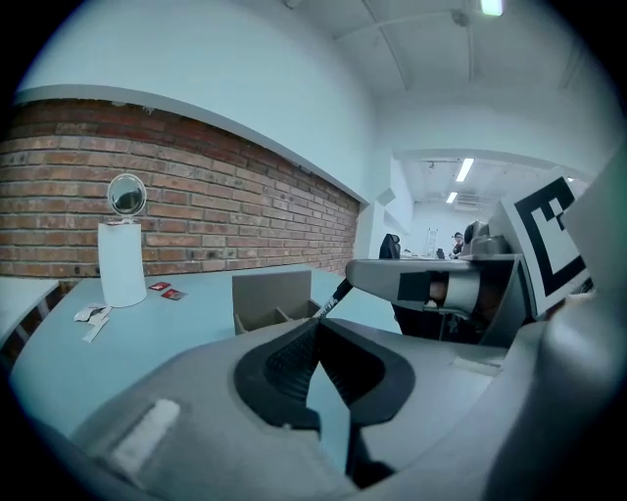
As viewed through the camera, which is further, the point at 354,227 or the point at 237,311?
the point at 354,227

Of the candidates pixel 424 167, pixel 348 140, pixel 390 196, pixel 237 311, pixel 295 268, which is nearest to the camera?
pixel 237 311

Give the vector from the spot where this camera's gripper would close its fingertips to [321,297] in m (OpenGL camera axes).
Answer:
(0.019, -0.126, -0.423)

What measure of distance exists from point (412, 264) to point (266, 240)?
2.650 ft

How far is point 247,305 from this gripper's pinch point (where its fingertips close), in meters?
0.158

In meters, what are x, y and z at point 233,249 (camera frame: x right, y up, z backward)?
(-0.399, 0.003, -0.676)

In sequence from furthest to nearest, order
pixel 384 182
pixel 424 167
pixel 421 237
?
pixel 421 237 → pixel 424 167 → pixel 384 182

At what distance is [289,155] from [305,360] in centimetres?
89.1

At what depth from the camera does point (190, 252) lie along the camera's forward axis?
52.2cm

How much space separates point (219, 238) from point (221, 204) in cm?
15.8

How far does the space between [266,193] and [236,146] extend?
288 millimetres

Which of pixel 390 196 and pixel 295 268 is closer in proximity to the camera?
pixel 295 268

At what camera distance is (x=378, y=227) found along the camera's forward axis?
1722 millimetres

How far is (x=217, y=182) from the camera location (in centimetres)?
55.6

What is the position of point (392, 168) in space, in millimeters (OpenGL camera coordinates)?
(903, 944, -1478)

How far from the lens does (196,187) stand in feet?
1.622

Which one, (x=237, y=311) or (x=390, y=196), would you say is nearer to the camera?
(x=237, y=311)

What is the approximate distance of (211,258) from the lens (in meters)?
0.596

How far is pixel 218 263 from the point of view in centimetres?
62.7

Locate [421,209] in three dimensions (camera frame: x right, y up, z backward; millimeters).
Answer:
(3887, 1452, -4594)

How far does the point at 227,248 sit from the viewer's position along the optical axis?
0.652m

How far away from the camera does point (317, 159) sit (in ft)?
2.771

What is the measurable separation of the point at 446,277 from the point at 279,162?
0.929 m

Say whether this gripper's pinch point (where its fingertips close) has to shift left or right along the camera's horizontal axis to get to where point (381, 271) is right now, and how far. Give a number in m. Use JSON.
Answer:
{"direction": "right", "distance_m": 0.043}

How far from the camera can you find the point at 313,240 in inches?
44.38

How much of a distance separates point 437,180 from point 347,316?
4.875 meters

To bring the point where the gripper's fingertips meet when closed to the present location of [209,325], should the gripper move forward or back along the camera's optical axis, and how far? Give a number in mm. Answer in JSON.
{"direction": "forward", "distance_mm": 167}
